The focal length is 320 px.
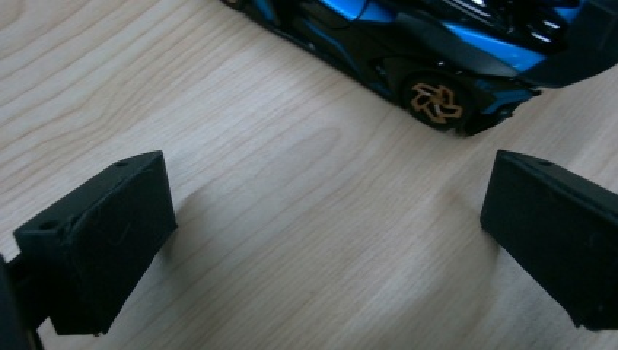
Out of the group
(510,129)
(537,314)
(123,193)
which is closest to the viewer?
(123,193)

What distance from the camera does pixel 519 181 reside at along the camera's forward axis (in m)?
0.075

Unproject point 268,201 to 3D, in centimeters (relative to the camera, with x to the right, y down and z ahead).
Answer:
(-1.3, 0.9, 10.3)

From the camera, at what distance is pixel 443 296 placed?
3.73 inches

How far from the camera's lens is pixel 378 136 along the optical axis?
113 mm

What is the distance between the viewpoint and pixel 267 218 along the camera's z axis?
10.1cm

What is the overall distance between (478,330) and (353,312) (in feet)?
0.121

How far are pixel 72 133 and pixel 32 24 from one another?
0.178 ft

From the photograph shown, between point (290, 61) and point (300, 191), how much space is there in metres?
0.053

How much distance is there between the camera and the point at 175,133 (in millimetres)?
111

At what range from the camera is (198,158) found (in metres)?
0.108

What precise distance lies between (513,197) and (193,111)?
10.3cm

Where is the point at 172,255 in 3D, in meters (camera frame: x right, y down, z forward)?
(-0.042, 0.025, 0.096)

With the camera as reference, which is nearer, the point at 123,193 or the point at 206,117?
the point at 123,193

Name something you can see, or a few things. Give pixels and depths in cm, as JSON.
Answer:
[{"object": "car", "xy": [437, 50], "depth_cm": 8.9}]

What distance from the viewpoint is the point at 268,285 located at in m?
0.094

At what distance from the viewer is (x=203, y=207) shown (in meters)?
0.102

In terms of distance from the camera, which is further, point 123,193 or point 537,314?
point 537,314
